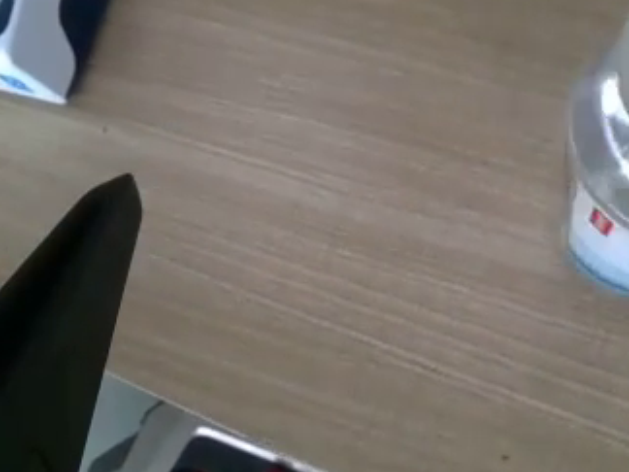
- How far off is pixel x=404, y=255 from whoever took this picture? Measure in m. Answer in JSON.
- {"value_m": 0.306}
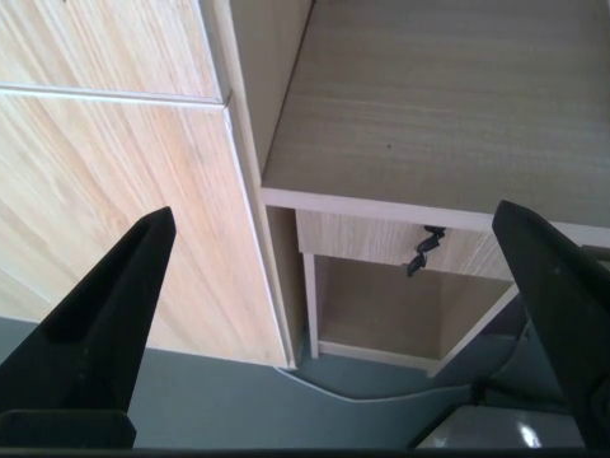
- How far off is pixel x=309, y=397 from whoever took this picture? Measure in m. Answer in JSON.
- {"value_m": 0.980}
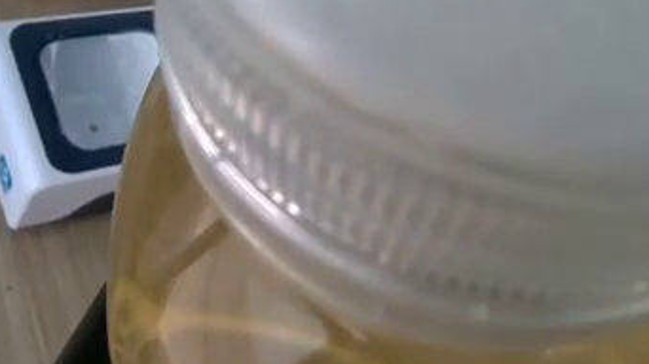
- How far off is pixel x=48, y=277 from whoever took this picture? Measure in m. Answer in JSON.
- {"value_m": 0.324}
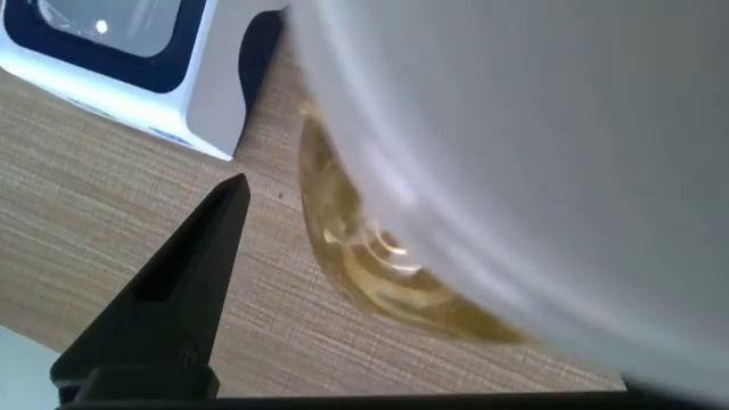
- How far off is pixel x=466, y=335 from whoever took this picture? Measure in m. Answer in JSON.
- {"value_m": 0.186}
